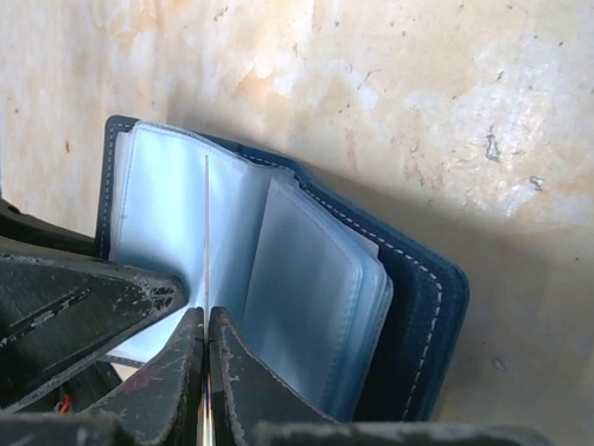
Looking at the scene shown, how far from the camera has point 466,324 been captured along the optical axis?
0.398ft

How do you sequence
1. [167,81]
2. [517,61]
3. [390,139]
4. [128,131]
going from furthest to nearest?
[167,81], [128,131], [390,139], [517,61]

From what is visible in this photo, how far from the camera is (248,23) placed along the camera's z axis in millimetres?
173

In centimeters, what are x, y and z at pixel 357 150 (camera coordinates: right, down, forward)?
(1.6, -1.9, 14.2)

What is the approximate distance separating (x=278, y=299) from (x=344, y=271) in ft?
0.111

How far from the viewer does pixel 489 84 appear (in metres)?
0.114

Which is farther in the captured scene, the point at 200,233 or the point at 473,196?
the point at 200,233

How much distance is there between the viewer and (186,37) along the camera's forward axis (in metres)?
0.203

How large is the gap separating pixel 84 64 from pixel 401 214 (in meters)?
0.238

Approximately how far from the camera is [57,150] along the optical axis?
34.8 centimetres

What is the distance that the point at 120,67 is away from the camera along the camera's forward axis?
253 millimetres

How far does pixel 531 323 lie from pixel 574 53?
0.052m

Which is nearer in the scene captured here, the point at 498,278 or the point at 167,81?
the point at 498,278

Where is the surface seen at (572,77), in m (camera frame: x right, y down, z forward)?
(0.050, -0.026, 0.102)

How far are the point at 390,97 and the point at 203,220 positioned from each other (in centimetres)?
7.5

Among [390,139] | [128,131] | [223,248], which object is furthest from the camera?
[128,131]

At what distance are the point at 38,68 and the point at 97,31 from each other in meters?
0.129

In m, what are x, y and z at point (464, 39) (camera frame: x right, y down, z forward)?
(0.035, -0.039, 0.118)

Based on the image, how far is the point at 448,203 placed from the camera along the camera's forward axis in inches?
4.84

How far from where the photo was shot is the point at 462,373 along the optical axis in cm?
12.3

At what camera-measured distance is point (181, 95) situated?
8.23 inches

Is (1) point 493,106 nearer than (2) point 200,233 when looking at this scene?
Yes

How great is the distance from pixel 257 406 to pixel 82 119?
0.273 metres
